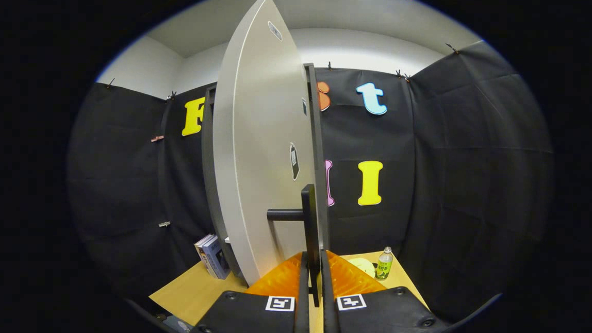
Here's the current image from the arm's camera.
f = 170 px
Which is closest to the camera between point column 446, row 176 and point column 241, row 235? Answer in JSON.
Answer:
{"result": "point column 241, row 235"}
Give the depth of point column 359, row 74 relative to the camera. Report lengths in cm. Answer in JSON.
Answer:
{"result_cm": 92.4}
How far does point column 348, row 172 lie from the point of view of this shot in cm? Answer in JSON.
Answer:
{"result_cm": 92.8}
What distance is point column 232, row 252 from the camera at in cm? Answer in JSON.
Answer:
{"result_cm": 53.7}
